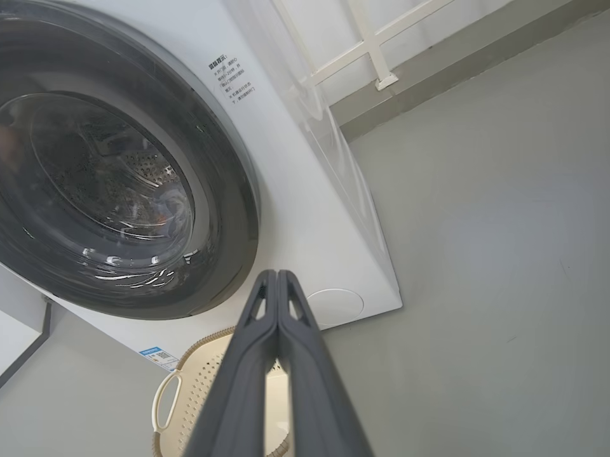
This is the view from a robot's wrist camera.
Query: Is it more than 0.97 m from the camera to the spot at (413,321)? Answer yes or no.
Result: no
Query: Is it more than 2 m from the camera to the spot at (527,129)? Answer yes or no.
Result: no
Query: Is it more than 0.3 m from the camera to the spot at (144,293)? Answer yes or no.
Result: yes
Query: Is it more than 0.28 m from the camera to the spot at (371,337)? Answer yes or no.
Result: yes
